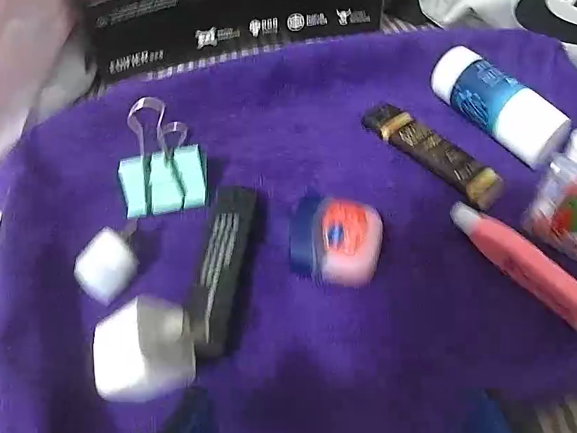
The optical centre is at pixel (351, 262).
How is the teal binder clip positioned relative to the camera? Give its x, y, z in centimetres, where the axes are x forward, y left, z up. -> (18.8, 8.6, 4.4)
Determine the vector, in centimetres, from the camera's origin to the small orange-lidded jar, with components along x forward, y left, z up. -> (16.5, 0.2, 1.4)
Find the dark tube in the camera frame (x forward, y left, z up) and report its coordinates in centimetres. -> (20.5, -4.2, 6.1)
